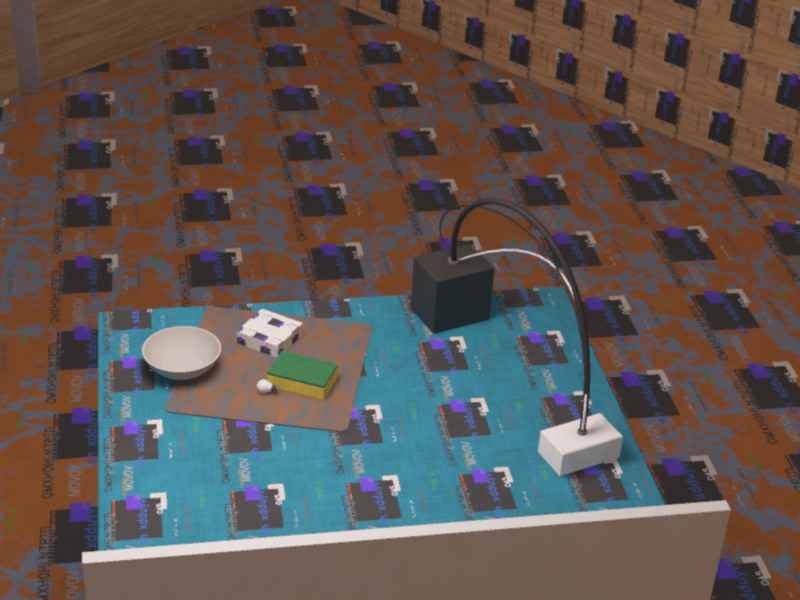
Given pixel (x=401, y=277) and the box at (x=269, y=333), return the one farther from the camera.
Pixel (x=401, y=277).
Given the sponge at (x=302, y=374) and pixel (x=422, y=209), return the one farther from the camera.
Pixel (x=422, y=209).
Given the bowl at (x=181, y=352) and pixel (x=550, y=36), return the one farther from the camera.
Pixel (x=550, y=36).
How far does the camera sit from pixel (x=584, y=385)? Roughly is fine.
8 feet.
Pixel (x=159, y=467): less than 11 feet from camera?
Yes.
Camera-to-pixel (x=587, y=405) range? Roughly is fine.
8 feet.
